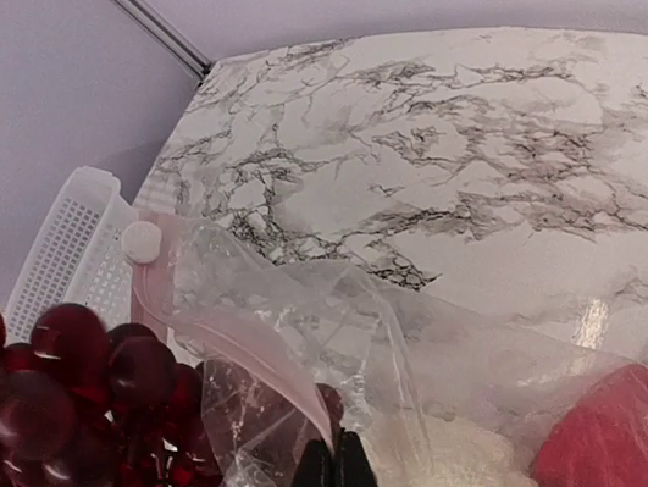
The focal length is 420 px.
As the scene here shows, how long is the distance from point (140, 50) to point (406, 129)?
21.24 inches

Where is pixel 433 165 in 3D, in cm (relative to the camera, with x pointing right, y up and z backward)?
(9.5, 6.7, -35.2)

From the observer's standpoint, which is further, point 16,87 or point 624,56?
point 16,87

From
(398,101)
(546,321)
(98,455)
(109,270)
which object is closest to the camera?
(98,455)

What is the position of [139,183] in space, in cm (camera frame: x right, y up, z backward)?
(-32.7, 10.6, -69.5)

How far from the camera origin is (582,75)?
0.995 ft

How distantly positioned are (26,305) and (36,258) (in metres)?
0.081

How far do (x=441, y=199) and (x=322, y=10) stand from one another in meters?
0.326

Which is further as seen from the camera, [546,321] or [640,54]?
[640,54]

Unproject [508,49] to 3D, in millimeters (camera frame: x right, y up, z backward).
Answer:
(182, 191, -358)

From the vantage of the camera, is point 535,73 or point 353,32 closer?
point 535,73

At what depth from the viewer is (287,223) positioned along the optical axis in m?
0.416

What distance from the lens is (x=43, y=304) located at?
0.578m

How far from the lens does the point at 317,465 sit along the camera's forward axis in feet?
0.255

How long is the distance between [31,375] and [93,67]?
691 millimetres

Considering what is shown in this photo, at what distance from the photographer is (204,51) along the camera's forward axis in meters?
0.702

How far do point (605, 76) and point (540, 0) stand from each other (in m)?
0.110

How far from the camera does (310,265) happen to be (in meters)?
0.374

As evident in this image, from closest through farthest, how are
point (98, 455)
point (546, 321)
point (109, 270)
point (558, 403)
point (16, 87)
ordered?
point (98, 455)
point (558, 403)
point (546, 321)
point (109, 270)
point (16, 87)

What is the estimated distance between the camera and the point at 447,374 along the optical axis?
267 mm

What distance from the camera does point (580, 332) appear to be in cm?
23.6

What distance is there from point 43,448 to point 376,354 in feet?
0.833

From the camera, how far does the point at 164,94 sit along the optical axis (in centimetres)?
70.5
